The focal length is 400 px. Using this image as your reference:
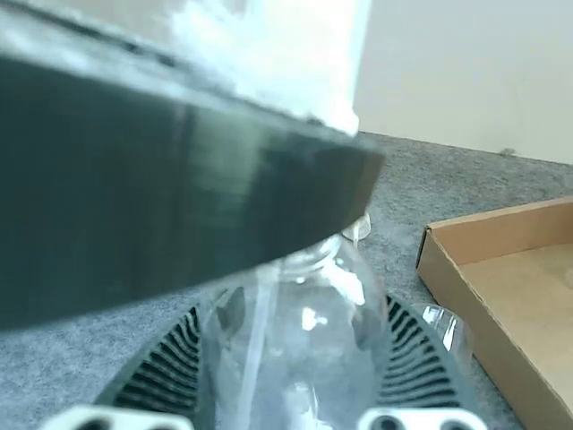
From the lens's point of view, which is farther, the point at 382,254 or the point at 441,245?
the point at 382,254

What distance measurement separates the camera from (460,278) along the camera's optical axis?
0.760 ft

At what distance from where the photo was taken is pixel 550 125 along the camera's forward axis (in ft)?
1.296

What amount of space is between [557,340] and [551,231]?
9.0cm

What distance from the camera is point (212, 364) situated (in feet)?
0.314

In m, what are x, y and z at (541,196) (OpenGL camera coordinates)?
(0.218, 0.017, -0.362)

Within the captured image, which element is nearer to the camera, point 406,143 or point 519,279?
point 519,279

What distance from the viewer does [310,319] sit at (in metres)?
0.092

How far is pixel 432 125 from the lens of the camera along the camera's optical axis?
1.447 feet

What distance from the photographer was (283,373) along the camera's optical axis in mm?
94

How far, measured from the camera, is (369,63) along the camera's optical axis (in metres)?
0.431

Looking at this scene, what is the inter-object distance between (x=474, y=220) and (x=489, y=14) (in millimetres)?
215

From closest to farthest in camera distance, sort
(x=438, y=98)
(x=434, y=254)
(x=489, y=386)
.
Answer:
(x=489, y=386) < (x=434, y=254) < (x=438, y=98)

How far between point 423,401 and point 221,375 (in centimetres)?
4.5

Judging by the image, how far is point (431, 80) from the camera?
0.416 m

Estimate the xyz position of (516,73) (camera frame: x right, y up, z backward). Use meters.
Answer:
(0.207, 0.133, -0.382)

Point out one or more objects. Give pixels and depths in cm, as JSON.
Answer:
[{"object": "bottle", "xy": [295, 309], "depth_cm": 9.2}]

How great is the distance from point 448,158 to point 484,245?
0.161m
